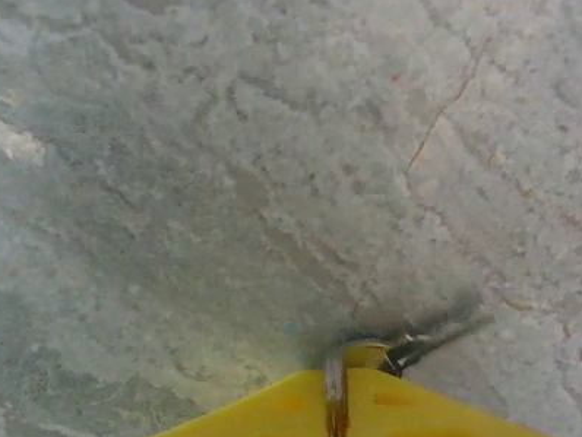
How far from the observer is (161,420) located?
9.4 cm

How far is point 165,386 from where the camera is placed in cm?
9.1

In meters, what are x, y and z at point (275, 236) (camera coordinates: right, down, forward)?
(-0.002, 0.002, 0.082)

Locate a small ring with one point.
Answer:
(407,347)

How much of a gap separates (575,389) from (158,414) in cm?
7.3

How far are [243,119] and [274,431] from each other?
40 mm

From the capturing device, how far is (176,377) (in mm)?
91

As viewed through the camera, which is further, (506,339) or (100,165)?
(506,339)

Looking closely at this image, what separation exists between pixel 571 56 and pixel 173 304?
6.6 cm

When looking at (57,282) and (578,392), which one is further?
(578,392)

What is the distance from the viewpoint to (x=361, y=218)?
8.2cm

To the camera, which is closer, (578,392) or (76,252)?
(76,252)

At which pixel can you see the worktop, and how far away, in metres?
(155, 95), 0.071 metres

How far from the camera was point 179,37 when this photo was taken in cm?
6.8

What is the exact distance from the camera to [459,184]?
3.20 inches

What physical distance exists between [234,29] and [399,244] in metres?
0.04

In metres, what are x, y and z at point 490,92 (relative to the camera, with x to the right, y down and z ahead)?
(0.027, -0.017, 0.075)

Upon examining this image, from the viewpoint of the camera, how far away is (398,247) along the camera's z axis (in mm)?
85

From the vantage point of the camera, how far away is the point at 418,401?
8.0 cm

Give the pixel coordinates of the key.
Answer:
(335, 399)
